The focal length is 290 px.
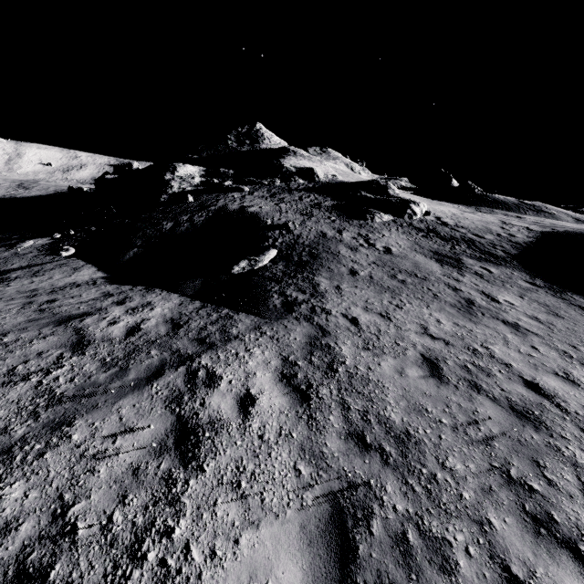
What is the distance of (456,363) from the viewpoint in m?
6.61

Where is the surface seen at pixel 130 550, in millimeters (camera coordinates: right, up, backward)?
(-1740, -2795, -3154)

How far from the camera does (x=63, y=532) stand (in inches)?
126

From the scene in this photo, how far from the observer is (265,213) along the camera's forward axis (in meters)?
20.3

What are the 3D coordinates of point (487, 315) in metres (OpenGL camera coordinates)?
(6.07, -0.72, -9.05)

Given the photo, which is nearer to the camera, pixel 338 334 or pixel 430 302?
pixel 338 334

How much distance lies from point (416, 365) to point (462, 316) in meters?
3.62

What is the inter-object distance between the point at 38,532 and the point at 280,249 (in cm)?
1246

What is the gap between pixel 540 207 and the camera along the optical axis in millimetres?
40000

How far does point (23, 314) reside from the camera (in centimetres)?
810

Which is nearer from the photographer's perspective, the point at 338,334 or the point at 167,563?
the point at 167,563

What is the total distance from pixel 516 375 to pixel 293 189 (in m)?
25.3

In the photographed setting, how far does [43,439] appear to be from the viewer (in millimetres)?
4121

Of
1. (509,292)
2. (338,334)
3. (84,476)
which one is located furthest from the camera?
(509,292)

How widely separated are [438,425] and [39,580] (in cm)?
542

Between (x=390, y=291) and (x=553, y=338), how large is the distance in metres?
4.58

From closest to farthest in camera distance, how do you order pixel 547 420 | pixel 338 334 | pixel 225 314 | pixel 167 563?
pixel 167 563
pixel 547 420
pixel 338 334
pixel 225 314

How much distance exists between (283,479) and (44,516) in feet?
9.18

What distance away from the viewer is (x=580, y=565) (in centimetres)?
332

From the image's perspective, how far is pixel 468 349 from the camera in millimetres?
7188

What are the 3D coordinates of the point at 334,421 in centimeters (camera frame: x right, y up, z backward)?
(73, -221, -501)

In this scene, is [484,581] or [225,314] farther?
[225,314]

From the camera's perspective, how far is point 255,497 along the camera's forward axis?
3811 mm
